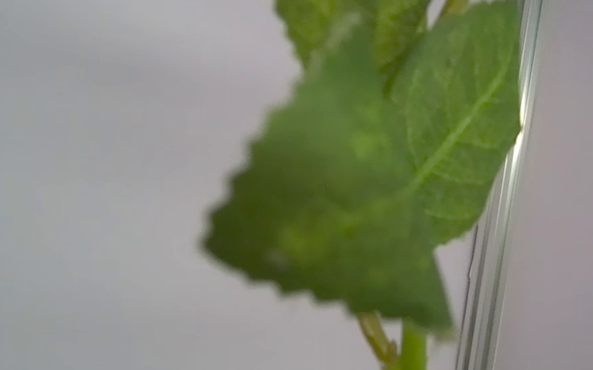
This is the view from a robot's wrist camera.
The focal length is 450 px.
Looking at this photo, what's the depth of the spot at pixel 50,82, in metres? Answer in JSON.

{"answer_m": 0.358}

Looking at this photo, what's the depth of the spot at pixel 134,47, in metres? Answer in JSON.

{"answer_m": 0.376}

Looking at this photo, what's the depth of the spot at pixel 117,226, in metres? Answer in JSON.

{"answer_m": 0.376}

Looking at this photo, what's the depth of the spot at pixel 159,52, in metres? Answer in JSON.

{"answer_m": 0.382}

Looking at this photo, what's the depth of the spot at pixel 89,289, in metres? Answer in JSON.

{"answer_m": 0.370}

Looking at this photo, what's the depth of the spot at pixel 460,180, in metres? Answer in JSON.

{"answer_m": 0.077}

